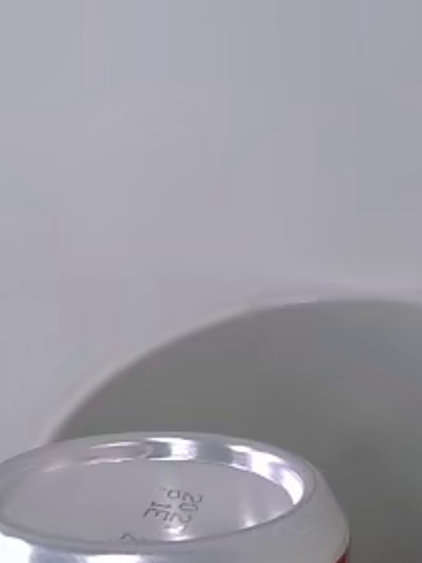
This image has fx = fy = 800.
Operator: How far back from the lens is the point at <83, 61>?
Robot: 15 inches.
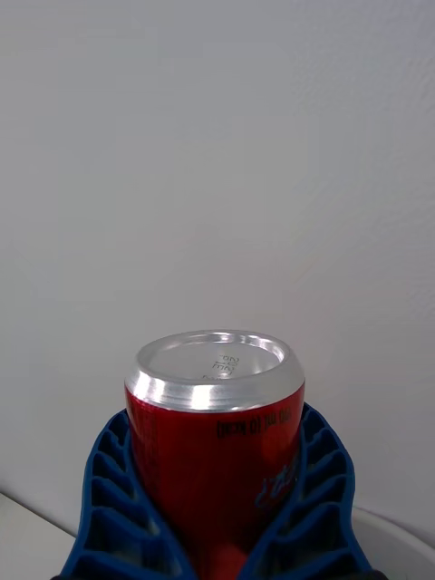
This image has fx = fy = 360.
Operator: How far back from the lens is the point at <374, 375>?
Robot: 7 inches.
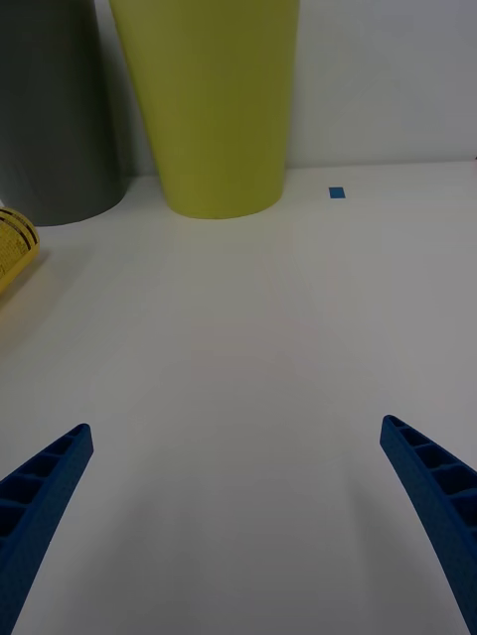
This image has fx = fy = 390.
Operator: How far back from the lens is the point at <313, 194>?
Robot: 20 inches.
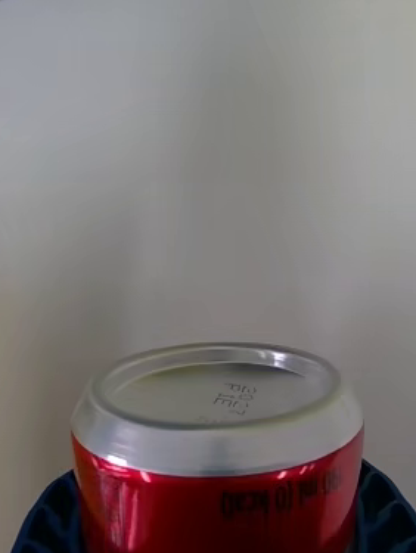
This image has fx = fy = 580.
Operator: How far back from the lens is the point at <145, 347>?
Robot: 7 inches.
